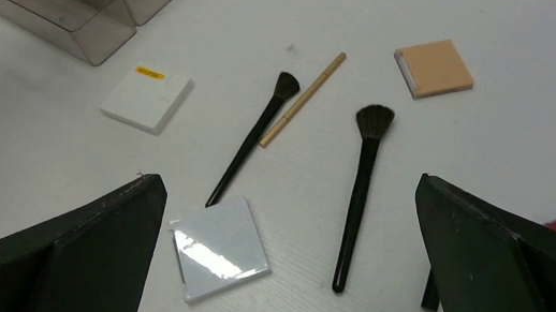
the small yellow strip at 149,71 left or right of hand - left
TCP to the small yellow strip at 149,71 along tool axis - 11.1 inches
